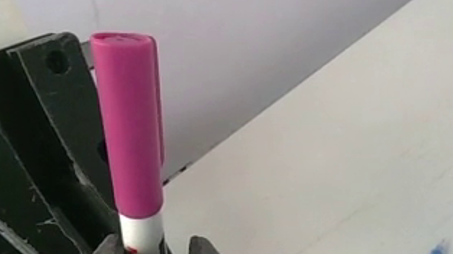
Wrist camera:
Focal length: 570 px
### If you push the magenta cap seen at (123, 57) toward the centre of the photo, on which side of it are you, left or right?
left

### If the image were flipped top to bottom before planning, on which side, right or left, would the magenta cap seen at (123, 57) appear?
left

